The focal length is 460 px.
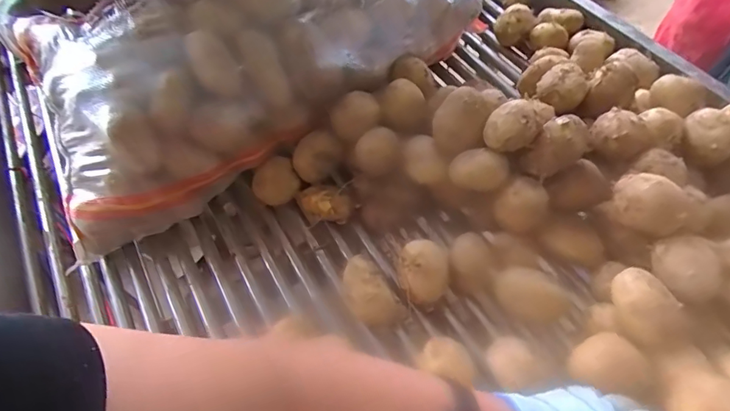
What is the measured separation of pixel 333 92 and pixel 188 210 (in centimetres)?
24.6

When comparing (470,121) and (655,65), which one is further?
(655,65)

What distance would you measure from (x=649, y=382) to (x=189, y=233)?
22.29 inches

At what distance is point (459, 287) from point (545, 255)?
0.356 ft

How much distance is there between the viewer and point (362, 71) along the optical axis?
61.6 centimetres

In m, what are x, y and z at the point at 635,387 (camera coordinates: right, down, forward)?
(0.267, 0.179, 0.457)

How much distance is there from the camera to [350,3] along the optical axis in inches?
23.70

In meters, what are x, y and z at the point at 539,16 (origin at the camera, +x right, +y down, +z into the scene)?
(0.298, -0.323, 0.792)

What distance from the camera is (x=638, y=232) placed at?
52.2 cm

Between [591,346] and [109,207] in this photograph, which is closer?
[591,346]

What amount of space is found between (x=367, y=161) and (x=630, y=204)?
30.2 centimetres

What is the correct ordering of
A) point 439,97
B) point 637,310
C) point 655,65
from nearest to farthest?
point 637,310, point 439,97, point 655,65

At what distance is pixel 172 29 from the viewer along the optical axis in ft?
1.834

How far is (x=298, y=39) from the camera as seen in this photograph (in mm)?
577

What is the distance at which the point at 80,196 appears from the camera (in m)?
0.566

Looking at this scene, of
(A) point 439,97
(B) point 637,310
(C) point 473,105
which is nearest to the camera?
(B) point 637,310

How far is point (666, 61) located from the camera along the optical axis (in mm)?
690

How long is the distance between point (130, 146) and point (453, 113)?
14.90 inches

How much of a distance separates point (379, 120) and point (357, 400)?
385 millimetres

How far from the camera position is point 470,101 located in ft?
1.753

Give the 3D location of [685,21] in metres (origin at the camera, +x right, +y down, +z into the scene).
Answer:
(1.071, -0.616, 1.550)

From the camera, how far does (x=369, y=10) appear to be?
61.3 cm

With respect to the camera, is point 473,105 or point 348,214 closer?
point 473,105
